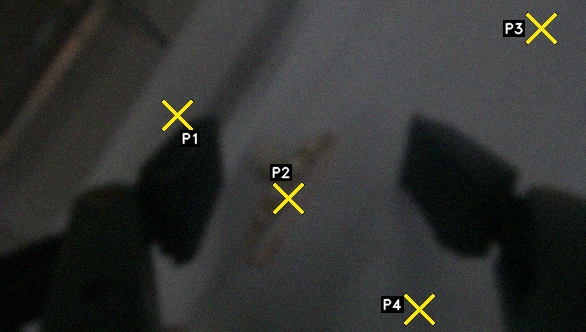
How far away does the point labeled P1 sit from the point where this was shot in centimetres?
12.5

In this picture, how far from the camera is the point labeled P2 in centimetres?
11.3

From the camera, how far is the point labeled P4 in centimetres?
10.7

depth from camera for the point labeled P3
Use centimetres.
11.8

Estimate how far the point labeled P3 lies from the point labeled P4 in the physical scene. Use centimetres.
12.0

